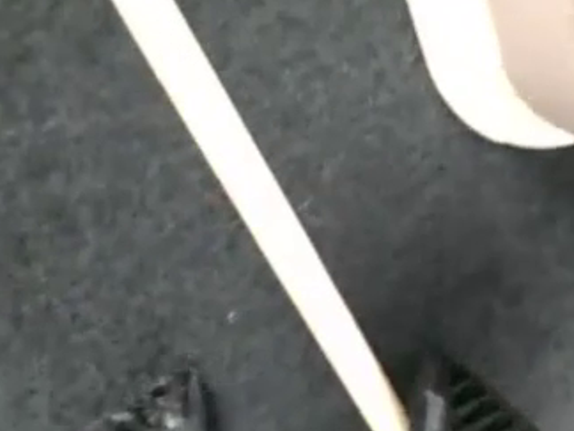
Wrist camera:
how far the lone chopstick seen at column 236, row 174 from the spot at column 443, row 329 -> About 4.2 cm
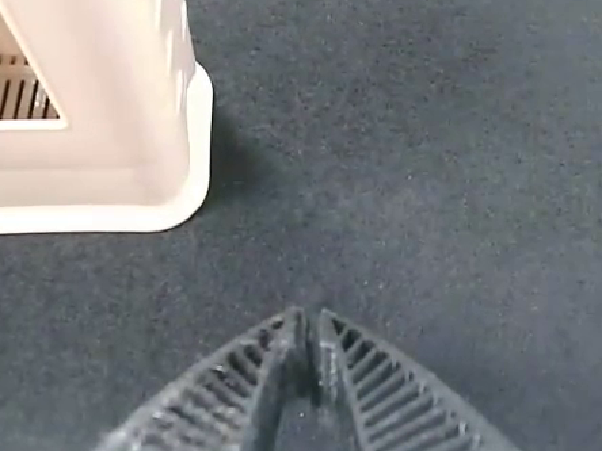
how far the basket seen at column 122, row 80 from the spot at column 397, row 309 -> About 10.4 cm
